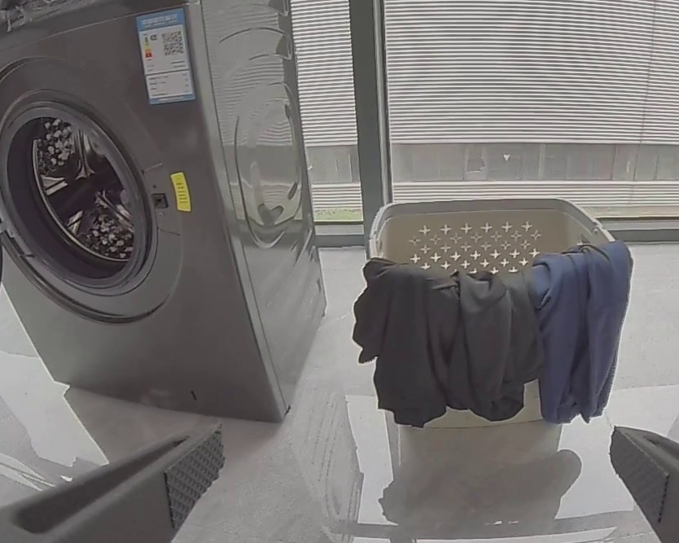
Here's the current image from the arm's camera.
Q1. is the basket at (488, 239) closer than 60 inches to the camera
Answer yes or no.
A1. Yes

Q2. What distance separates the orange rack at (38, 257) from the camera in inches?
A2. I can't find the orange rack in this picture.

